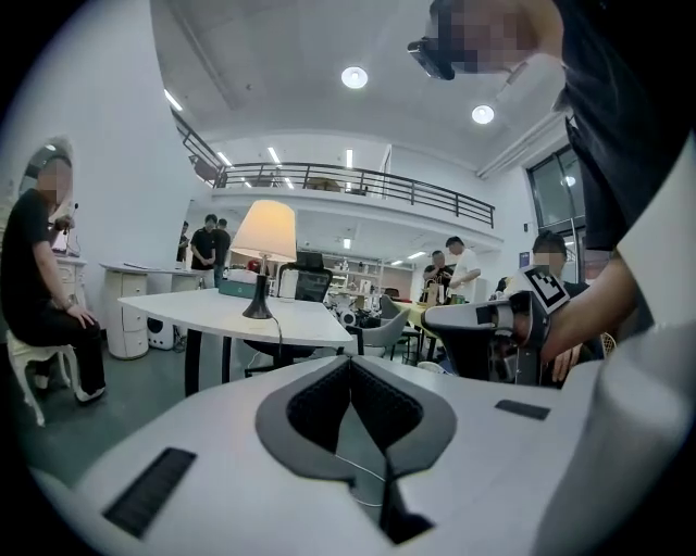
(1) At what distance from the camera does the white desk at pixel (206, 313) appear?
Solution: 0.366 m
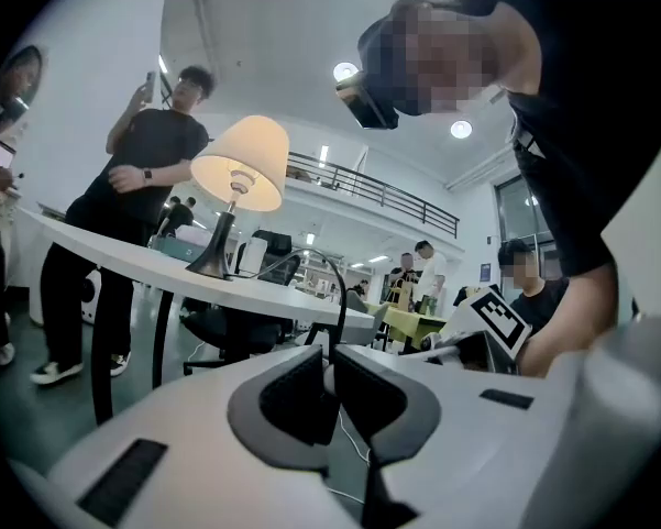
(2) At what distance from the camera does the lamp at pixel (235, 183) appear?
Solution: 0.299 m
